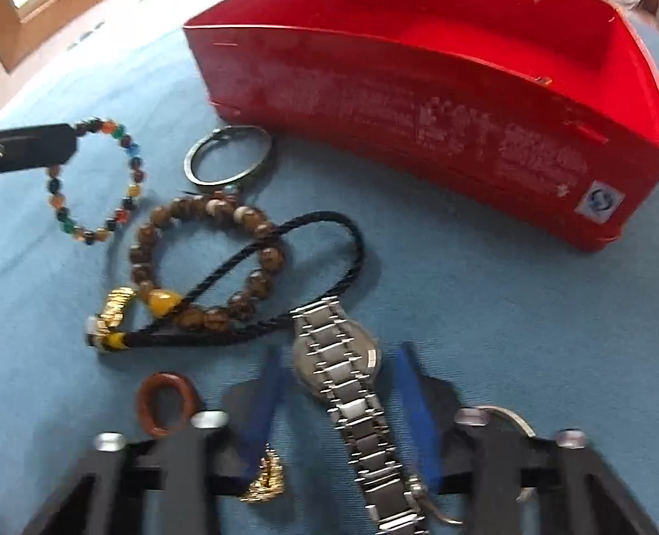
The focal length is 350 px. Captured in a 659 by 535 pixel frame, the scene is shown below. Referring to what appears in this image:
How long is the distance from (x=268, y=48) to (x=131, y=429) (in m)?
0.179

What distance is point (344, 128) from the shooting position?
0.156 metres

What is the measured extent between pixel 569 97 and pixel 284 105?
13.2 cm

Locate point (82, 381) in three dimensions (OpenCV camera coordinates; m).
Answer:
(-0.121, 0.056, 0.132)

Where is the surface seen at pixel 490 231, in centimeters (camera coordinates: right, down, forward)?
(7.1, -1.6, 14.1)

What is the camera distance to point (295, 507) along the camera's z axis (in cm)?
10.2

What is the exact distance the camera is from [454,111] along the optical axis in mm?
117

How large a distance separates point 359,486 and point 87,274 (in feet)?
0.561

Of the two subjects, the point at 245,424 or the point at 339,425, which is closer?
the point at 245,424

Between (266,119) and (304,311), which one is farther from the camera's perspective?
(266,119)

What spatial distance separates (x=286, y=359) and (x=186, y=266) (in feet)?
0.214

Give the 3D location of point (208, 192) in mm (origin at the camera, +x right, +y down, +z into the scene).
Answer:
(-63, -38, 168)

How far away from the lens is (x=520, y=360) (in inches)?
4.50

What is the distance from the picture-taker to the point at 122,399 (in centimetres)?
12.6

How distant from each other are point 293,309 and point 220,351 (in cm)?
3.6

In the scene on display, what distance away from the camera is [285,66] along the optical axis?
140 millimetres

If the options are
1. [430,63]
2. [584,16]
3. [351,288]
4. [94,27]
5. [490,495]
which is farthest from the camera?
[94,27]

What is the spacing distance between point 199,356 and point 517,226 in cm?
15.0

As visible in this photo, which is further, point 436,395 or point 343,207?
point 343,207

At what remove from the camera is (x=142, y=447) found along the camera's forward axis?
0.230 ft

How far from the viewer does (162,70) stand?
25.6 centimetres

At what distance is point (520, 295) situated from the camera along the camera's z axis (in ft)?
0.413

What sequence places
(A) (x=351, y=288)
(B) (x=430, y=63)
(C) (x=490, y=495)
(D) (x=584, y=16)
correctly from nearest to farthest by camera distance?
1. (C) (x=490, y=495)
2. (B) (x=430, y=63)
3. (A) (x=351, y=288)
4. (D) (x=584, y=16)
